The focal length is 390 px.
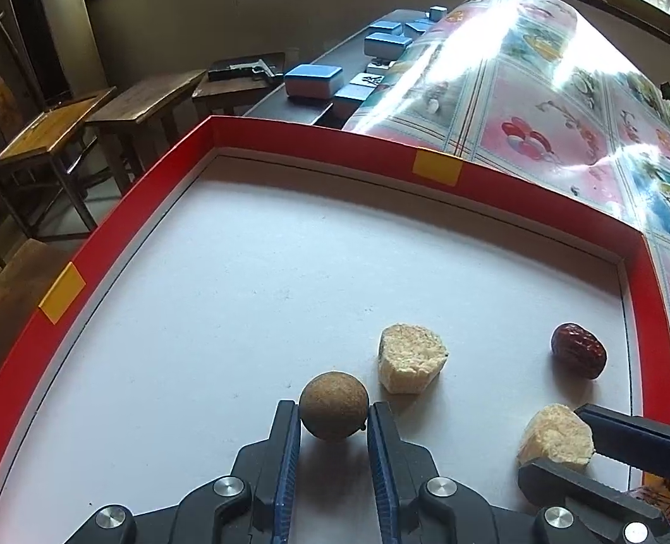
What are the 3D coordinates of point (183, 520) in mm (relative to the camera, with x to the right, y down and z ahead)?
(-30, 48, 61)

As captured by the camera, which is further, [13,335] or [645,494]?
[13,335]

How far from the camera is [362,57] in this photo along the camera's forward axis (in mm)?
356

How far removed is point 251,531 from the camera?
0.212ft

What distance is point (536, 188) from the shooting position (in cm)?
18.3

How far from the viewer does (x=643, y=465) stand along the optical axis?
0.093m

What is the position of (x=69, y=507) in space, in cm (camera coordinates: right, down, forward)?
(-10.1, 8.4, 10.0)

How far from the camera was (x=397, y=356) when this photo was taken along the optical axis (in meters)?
0.128

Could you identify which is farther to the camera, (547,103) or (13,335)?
(13,335)

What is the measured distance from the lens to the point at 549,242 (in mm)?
195

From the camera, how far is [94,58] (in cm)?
127.7

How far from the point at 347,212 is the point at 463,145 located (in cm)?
11.0

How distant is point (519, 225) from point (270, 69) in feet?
3.521

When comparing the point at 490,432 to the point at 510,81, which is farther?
the point at 510,81

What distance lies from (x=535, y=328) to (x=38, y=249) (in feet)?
2.789

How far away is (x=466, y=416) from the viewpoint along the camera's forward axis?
0.432ft

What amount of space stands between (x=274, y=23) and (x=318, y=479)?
1.491m
